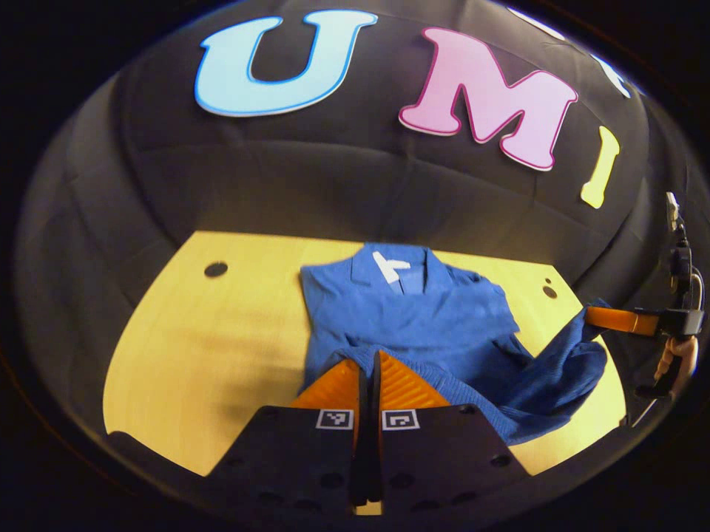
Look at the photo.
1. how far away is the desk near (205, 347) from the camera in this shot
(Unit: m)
Approximately 0.298 meters.
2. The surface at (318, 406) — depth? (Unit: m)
Approximately 0.086 meters.
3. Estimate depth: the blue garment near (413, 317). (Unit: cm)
Approximately 39.7 centimeters.
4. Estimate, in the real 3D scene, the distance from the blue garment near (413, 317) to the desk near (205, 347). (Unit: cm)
Approximately 35.7 centimeters.
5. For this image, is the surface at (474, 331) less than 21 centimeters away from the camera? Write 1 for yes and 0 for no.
0
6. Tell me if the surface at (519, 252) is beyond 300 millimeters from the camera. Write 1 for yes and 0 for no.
1
